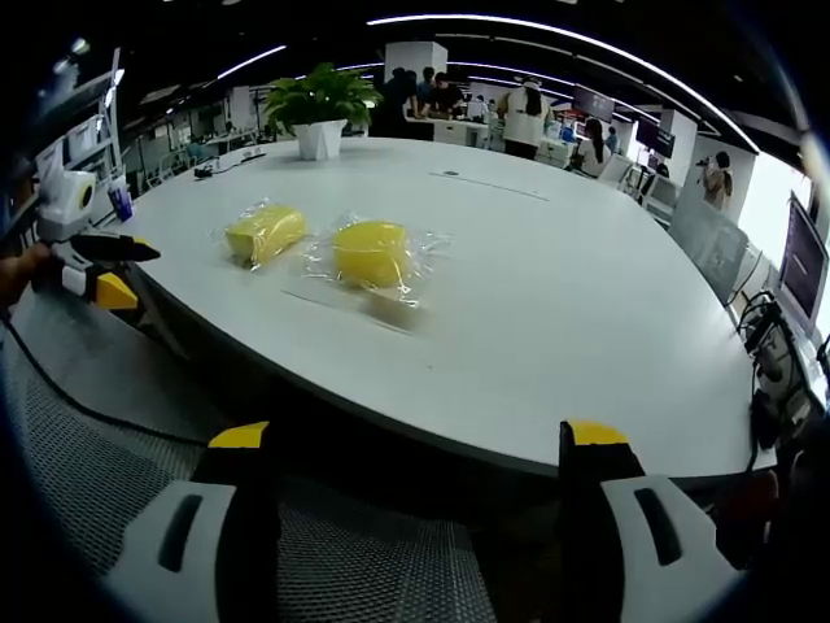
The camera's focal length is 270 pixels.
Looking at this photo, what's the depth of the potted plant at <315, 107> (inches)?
24
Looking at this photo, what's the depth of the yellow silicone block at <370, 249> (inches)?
10
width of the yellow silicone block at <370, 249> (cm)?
7
